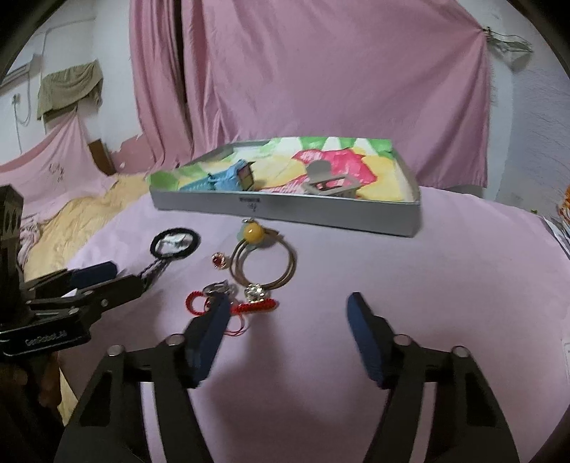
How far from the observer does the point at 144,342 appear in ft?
0.39

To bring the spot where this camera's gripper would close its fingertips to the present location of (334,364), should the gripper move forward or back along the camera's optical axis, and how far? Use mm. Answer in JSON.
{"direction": "back", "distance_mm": 22}

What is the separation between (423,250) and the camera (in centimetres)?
17.2

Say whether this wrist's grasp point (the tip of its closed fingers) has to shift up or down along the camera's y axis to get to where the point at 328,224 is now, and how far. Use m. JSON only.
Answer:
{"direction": "up", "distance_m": 0.052}

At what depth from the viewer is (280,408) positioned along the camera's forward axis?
0.09 metres

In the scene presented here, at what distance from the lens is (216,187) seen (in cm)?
26.8

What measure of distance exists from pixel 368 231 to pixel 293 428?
0.17 metres

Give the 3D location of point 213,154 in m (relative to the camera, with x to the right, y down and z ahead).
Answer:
(-0.150, -0.175, 0.407)

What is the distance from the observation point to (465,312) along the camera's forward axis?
0.12 metres

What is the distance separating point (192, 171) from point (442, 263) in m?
0.39

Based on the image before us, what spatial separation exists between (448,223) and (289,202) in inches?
7.21

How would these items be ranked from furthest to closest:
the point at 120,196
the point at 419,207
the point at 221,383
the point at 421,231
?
the point at 120,196 → the point at 421,231 → the point at 419,207 → the point at 221,383

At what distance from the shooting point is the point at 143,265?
0.612 feet

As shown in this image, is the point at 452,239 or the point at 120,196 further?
the point at 120,196

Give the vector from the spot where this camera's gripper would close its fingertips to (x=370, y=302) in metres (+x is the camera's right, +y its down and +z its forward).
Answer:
(0.056, 0.006, 0.009)

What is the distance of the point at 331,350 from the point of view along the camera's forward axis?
11.4cm

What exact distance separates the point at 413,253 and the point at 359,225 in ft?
0.19

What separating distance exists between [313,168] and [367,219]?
81 mm

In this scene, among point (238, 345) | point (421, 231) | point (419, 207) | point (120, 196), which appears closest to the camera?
point (238, 345)

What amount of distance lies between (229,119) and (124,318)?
1.01 meters

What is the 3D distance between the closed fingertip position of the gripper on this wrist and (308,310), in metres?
0.02

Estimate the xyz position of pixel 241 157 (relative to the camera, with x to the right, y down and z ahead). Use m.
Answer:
(-0.092, -0.171, 0.423)

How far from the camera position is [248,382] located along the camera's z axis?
0.334 feet

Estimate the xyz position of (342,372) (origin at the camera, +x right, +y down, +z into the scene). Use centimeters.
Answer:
(3.1, 7.3, 10.3)

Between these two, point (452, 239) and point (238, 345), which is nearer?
point (238, 345)

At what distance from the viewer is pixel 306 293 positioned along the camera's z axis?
0.495 ft

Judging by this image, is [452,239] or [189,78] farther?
[189,78]
